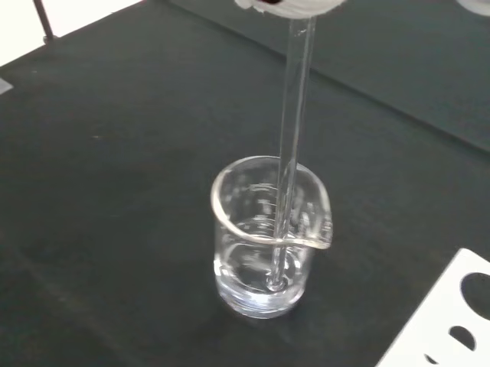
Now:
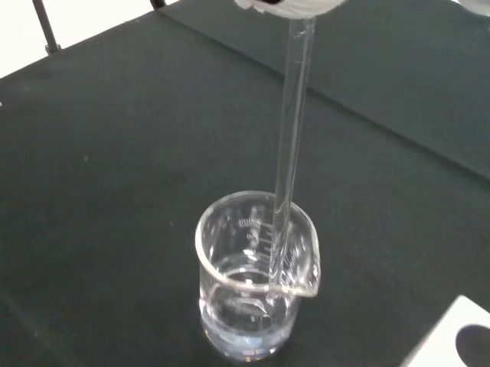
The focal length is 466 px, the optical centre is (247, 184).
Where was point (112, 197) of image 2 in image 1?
[123, 174]
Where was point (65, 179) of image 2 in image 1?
[77, 157]
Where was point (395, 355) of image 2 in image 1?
[401, 312]
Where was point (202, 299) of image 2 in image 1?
[218, 262]
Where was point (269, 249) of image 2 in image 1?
[277, 212]
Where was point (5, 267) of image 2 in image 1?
[25, 240]
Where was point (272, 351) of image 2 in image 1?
[286, 309]
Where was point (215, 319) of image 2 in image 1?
[232, 278]
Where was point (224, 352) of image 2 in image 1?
[241, 312]
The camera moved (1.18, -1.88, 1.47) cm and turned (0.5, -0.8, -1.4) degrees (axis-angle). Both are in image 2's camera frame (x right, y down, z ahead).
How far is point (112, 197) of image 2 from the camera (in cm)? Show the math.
Same point in image 1: (123, 174)
Lens distortion: small
Without the rotation = (123, 174) rotated by (-0.5, 0.8, 1.4) degrees = (130, 175)
Shift in y = 175 − 197 = -22 px
Pixels from centre = 175 − 184 = -9 px
Depth = (focal length × move down − pixels from centre × move ahead) ÷ shift = (466 × (-1.88) − (-9) × 1.47) ÷ (-22) = (-876.08 − (-13.23)) ÷ (-22) = -862.85 ÷ (-22) = 39.2 cm
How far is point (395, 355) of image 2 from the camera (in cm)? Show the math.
Same point in image 1: (401, 312)
Lens distortion: small
Without the rotation = (401, 312) rotated by (-0.5, 0.8, 1.4) degrees = (405, 321)
Shift in y = 321 − 355 = -34 px
Pixels from centre = 321 − 184 = 137 px
Depth = (focal length × move down − pixels from centre × move ahead) ÷ shift = (466 × (-1.88) − 137 × 1.47) ÷ (-34) = (-876.08 − 201.39) ÷ (-34) = -1077.47 ÷ (-34) = 31.7 cm
